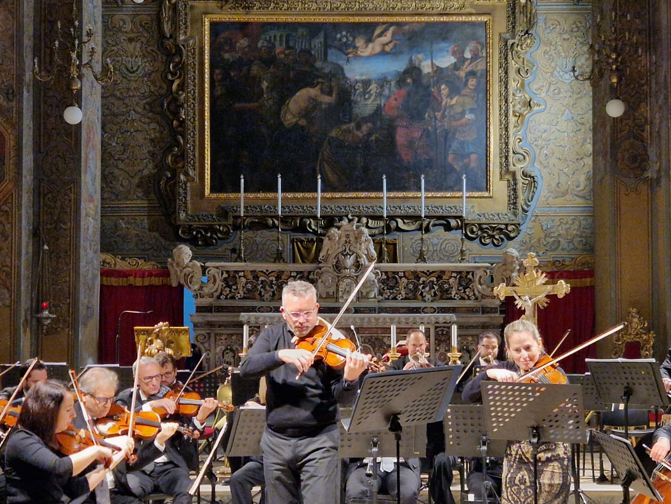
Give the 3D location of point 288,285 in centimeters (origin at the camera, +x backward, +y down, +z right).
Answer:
(-519, 18, -25)

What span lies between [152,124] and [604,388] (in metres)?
9.17

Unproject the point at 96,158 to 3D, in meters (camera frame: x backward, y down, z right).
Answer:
(-12.60, -1.20, -3.07)

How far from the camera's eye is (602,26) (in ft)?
40.4

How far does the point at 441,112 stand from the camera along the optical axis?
1454 cm

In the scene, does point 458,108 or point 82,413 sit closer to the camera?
point 82,413

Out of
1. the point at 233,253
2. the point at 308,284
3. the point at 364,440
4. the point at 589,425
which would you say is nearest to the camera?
the point at 308,284

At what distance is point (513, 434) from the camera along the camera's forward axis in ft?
17.5

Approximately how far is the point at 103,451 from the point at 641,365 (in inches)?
158

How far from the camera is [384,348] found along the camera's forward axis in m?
11.6

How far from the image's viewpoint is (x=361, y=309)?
11.9 meters

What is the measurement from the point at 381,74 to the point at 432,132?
1.15m

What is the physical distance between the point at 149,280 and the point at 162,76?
3155 mm

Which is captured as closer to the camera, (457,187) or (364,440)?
(364,440)

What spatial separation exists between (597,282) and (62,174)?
22.4 feet

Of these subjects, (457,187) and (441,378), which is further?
(457,187)

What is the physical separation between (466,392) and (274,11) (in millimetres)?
9786

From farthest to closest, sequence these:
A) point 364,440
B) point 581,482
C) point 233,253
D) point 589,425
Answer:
point 233,253
point 589,425
point 581,482
point 364,440

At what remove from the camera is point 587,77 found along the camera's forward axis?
11655mm

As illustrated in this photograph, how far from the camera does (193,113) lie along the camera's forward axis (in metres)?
14.5

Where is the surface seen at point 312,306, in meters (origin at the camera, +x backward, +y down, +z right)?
(-5.20, 0.29, -0.12)

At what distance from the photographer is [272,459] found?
5.23 metres

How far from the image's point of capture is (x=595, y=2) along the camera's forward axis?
12.8 meters
